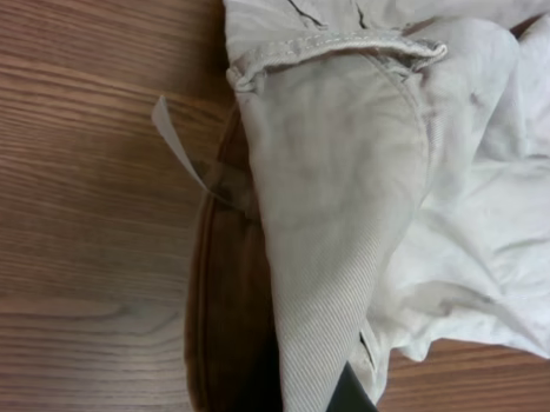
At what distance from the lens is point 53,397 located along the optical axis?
0.971ft

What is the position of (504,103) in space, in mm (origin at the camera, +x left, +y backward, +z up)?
(-189, -301, 85)

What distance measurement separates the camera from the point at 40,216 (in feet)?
0.920

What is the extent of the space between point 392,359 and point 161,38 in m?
0.326

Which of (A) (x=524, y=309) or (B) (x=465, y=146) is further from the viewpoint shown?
(A) (x=524, y=309)

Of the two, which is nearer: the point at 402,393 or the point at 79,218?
the point at 79,218

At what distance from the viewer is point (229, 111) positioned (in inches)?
11.48

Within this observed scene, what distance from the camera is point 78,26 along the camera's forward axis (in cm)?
27.1

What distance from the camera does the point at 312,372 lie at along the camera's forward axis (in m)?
0.067

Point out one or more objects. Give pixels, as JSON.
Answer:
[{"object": "cloth", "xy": [337, 217]}]

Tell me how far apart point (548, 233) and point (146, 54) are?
0.384m

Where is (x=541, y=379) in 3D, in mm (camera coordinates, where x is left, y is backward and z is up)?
(-272, -369, -178)

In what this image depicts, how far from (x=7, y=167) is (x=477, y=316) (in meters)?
0.389

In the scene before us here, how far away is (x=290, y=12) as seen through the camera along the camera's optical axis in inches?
11.41

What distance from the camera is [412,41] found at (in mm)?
267

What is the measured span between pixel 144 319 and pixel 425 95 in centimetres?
27.1

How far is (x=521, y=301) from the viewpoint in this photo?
34.4 cm

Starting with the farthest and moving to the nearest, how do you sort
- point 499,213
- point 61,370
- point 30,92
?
point 499,213 > point 61,370 > point 30,92
